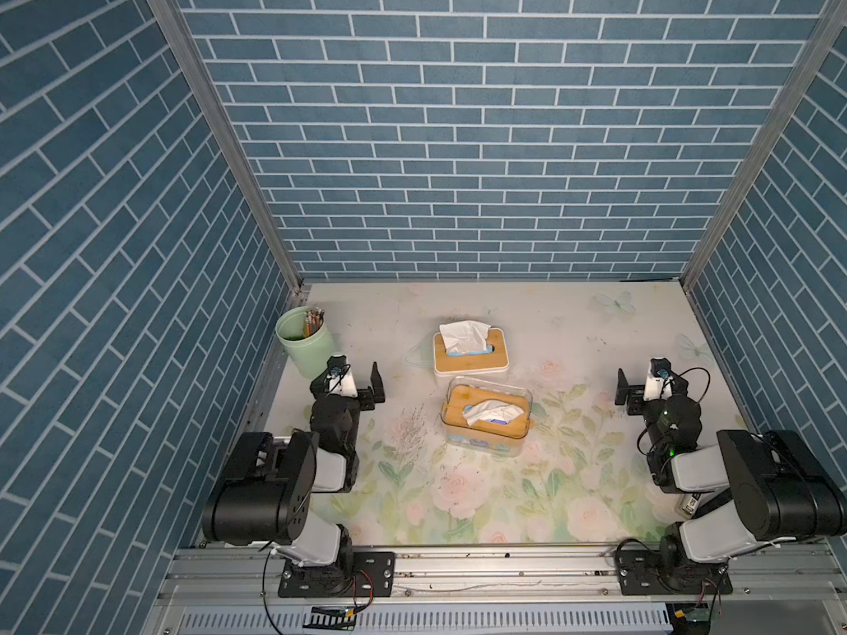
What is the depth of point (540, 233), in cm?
113.6
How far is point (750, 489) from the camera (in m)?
0.47
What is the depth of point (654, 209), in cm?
108.7
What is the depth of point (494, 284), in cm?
124.3
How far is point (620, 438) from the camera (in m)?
0.93
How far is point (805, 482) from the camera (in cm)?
46.0
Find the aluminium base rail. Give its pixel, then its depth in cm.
(582, 573), 76.8 cm
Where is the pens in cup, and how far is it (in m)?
(312, 319), 0.906 m
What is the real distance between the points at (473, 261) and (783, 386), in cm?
80.9
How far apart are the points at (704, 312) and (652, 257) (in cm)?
21.6
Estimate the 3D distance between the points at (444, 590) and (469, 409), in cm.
33.0
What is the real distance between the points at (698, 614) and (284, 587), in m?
0.73
